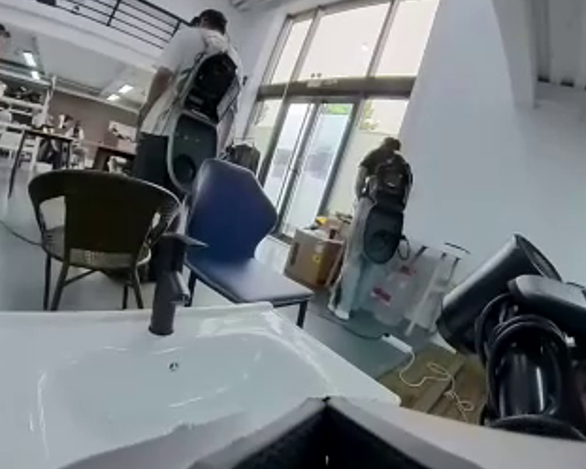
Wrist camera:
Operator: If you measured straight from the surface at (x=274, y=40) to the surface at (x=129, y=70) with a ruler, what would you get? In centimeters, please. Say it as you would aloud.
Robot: Two hundred ninety-nine centimetres.
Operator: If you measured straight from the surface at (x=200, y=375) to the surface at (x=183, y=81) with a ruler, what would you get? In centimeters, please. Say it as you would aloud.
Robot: One hundred forty-one centimetres.
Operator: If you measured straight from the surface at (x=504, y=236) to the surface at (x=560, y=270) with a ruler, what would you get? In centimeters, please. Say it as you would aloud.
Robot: Fifty-eight centimetres.
